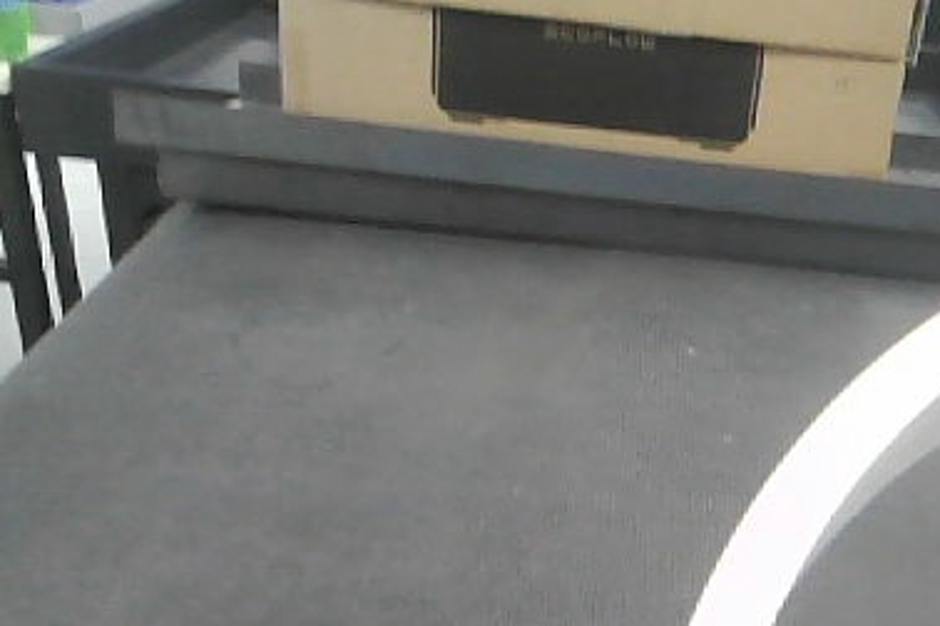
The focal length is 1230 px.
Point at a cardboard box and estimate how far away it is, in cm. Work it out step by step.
Location: (553, 80)
Edge pixels: (285, 50), (893, 120)
Apparent span = √((893 - 285)² + (120 - 50)²) = 612 px
True span ≈ 45.8 cm
Distance from the camera = focal length · true span / apparent span = 1230 · 45.8 / 612 = 92.0 cm
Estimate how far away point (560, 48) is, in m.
0.92
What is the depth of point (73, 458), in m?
0.66
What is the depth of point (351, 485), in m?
0.66
